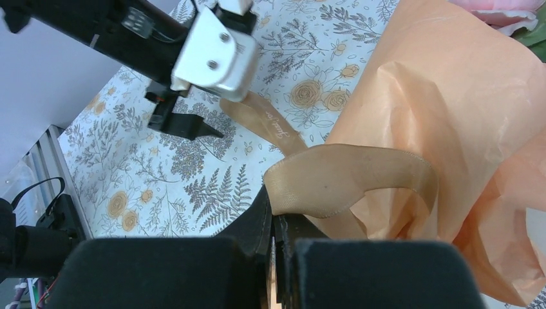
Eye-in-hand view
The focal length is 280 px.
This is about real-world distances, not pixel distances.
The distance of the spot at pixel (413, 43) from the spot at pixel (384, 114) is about 0.048 m.
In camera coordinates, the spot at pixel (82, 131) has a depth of 0.506 m.
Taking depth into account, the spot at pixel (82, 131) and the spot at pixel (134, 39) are 0.381 m apart.
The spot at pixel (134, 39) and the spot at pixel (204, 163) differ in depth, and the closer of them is the spot at pixel (134, 39).
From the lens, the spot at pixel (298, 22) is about 0.379 m away.
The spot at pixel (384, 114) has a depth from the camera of 0.171 m.
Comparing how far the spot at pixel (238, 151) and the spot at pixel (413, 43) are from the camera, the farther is the spot at pixel (238, 151).
